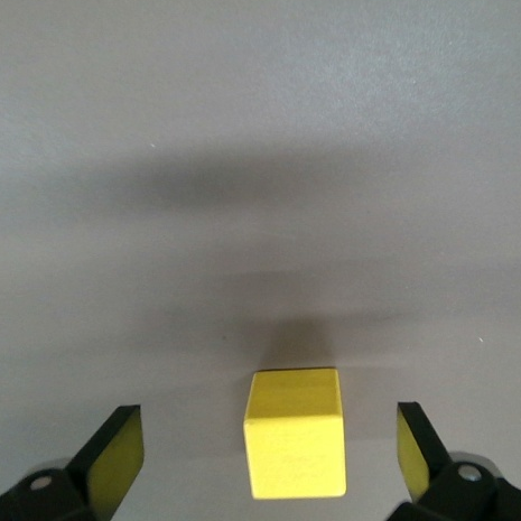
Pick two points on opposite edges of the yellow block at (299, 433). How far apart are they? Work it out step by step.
Physical size ≈ 5.0 cm
Edge pixels: (244, 436), (343, 431)
Size in pixels = √((343 − 244)² + (436 − 431)²) = 99 px
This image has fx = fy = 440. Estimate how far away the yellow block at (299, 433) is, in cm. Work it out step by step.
Depth = focal length × physical size ÷ size in pixels = 440 × 5.0 ÷ 99 = 22.2 cm
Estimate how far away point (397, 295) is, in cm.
24.6
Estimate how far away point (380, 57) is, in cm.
21.2
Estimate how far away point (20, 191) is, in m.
0.235
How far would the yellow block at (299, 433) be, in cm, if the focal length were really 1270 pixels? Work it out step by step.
Depth = focal length × physical size ÷ size in pixels = 1270 × 5.0 ÷ 99 = 64.1 cm
